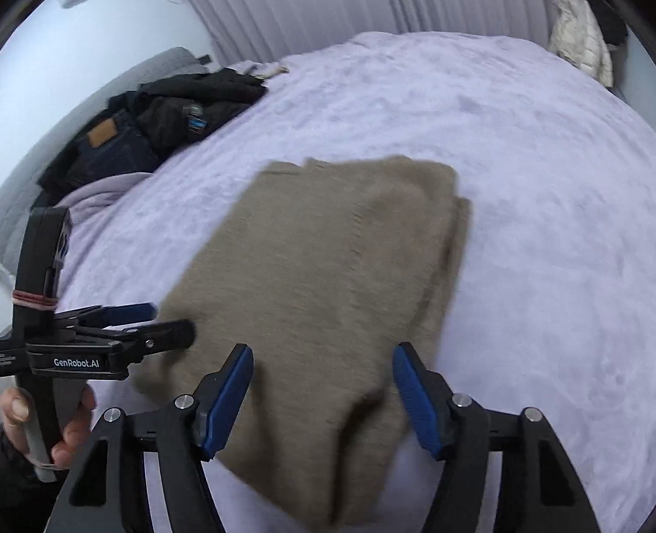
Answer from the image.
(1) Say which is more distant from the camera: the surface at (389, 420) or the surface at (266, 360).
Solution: The surface at (266, 360).
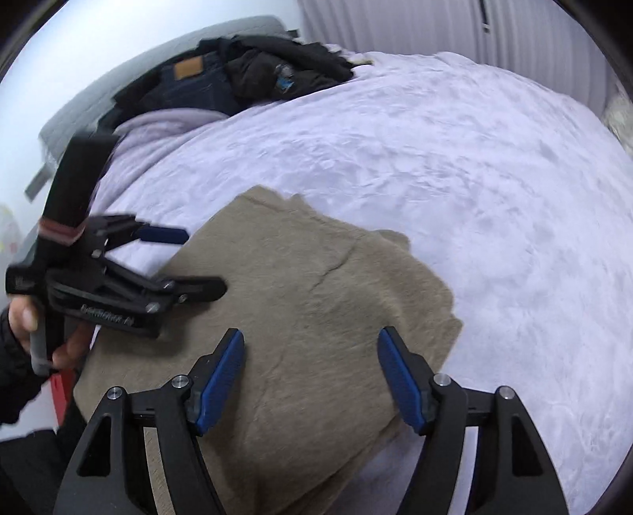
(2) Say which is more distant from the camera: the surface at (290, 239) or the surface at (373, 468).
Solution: The surface at (290, 239).
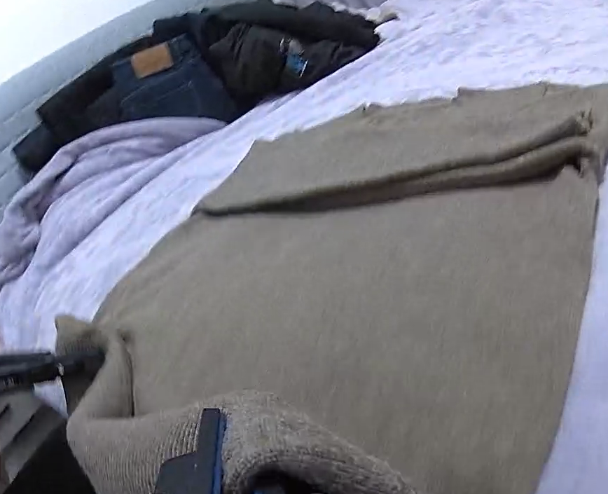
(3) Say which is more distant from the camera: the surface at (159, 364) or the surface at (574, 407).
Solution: The surface at (159, 364).
